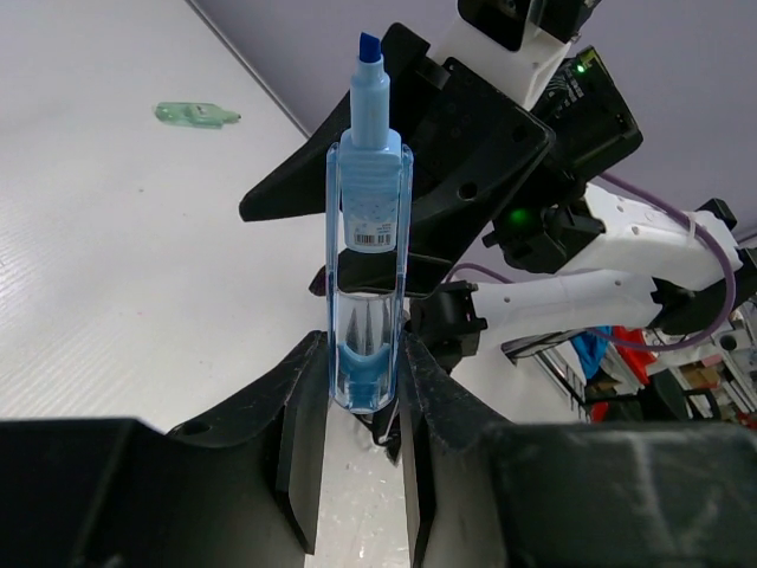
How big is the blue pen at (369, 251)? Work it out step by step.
Physical span ≈ 10.6 cm
Endpoints: (369, 36), (369, 412)
Apparent span = 412 - 36 = 376 px
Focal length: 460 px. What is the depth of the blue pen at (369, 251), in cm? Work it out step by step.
Distance = focal length × physical span / apparent span = 460 × 10.6 / 376 = 13.0 cm
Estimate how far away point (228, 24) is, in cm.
69.3
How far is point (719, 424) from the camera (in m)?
0.035
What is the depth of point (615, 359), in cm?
135.5
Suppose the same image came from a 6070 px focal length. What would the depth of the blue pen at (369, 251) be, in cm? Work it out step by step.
Distance = focal length × physical span / apparent span = 6070 × 10.6 / 376 = 171.1 cm
